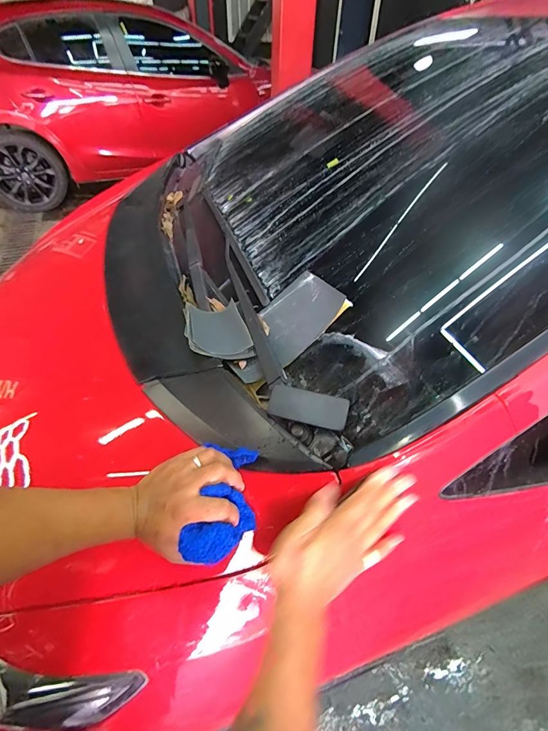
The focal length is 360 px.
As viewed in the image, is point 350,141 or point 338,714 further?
point 338,714

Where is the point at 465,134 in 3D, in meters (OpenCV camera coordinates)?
(0.382, -0.462, 0.717)

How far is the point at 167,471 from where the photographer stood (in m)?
0.44

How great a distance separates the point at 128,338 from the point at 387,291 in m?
0.47

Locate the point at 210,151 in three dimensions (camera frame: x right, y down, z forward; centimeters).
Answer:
(-24.0, -80.9, 135.8)

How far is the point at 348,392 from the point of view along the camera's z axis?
0.54 meters

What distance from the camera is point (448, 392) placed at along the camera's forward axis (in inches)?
18.75

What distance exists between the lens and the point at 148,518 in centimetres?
42.0

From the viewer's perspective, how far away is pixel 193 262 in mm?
815

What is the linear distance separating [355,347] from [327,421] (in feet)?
0.46

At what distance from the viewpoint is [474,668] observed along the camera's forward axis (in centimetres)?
107.4

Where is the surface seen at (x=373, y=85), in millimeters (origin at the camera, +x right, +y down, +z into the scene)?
(286, -806, 1034)

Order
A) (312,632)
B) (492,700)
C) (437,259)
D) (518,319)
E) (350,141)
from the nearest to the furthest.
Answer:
(312,632), (518,319), (437,259), (350,141), (492,700)

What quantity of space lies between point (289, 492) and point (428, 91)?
0.99m

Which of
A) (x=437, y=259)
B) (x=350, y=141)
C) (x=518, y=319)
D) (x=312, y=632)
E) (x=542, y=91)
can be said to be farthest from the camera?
(x=350, y=141)

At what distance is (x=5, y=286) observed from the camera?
4.962 feet

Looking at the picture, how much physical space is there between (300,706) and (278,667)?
32 mm

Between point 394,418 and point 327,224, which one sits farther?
point 327,224

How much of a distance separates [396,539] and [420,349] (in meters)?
0.26

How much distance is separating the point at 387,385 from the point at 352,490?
0.17m

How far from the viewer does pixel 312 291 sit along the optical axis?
0.65 metres

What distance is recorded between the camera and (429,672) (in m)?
1.06

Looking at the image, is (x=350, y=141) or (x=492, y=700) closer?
(x=350, y=141)
